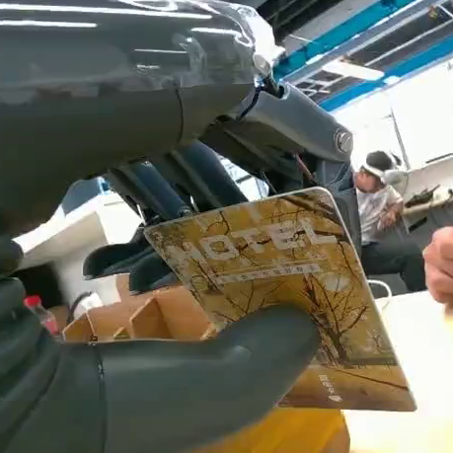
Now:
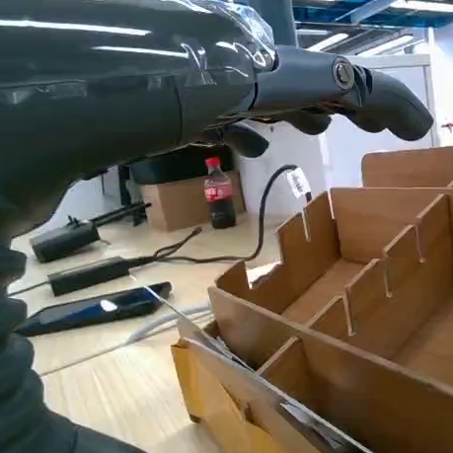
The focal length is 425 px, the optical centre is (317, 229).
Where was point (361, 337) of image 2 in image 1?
hidden
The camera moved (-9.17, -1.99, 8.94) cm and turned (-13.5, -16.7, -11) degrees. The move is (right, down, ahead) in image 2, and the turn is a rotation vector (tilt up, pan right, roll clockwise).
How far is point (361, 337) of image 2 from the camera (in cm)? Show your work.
Same point in image 1: hidden, so can't triangulate
Estimated depth ≈ 18.9 cm
